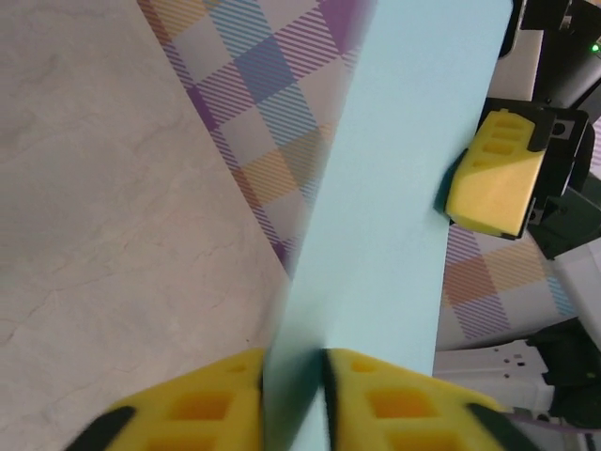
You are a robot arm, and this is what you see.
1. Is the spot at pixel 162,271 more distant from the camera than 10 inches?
yep
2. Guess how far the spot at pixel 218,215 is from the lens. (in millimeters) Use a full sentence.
The z-distance from the camera to the spot at pixel 218,215 is 573 millimeters.
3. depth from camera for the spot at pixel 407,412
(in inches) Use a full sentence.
Relative to the camera, the spot at pixel 407,412 sits at a depth of 2.7 inches.
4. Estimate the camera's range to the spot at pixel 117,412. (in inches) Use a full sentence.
Measured from the camera, the spot at pixel 117,412 is 2.4 inches away.
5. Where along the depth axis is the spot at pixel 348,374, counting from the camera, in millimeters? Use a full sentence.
Relative to the camera, the spot at pixel 348,374 sits at a depth of 73 millimeters.
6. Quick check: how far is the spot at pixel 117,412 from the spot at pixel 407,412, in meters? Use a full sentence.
Measured point to point, the spot at pixel 117,412 and the spot at pixel 407,412 are 0.052 meters apart.
